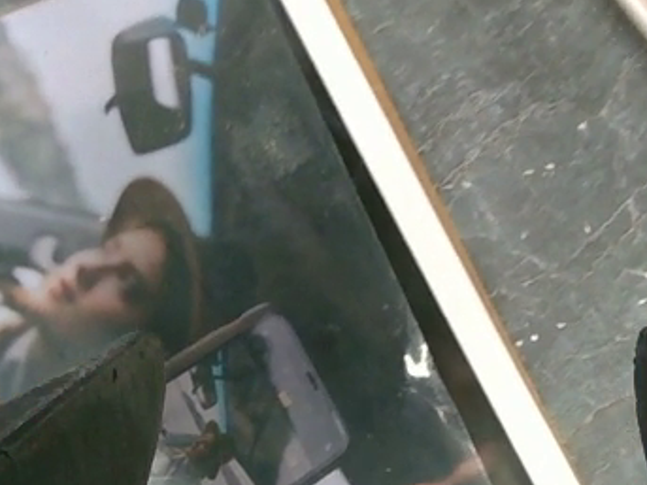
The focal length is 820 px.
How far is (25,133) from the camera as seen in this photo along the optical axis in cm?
33.0

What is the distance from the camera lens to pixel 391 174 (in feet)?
1.128

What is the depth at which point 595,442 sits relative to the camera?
33.8 cm

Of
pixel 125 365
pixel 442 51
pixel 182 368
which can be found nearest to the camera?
pixel 125 365

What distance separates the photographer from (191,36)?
0.344m

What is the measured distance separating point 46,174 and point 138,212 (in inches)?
1.48

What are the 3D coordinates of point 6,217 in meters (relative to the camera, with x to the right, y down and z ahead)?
(-0.119, -0.009, 0.323)

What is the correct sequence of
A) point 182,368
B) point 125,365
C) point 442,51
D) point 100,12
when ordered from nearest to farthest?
point 125,365 → point 182,368 → point 100,12 → point 442,51

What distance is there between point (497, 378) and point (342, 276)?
0.077 meters

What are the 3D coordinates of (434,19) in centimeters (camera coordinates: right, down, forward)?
(5.1, -10.0, 36.5)

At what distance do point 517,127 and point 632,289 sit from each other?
0.089 metres

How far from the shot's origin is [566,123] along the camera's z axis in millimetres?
364

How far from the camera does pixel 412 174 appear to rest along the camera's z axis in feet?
1.130

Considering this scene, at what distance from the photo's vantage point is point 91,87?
336 millimetres

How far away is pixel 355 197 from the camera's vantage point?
1.117 feet

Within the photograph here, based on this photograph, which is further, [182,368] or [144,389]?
[182,368]

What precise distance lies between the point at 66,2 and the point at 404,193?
0.157 metres

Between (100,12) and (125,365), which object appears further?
(100,12)

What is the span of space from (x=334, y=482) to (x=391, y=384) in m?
0.044

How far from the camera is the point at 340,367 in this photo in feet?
1.074

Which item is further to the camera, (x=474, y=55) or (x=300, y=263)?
(x=474, y=55)

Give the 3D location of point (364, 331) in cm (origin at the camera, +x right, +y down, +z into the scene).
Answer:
(1.8, 3.6, 33.1)

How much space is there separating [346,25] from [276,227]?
9.4cm
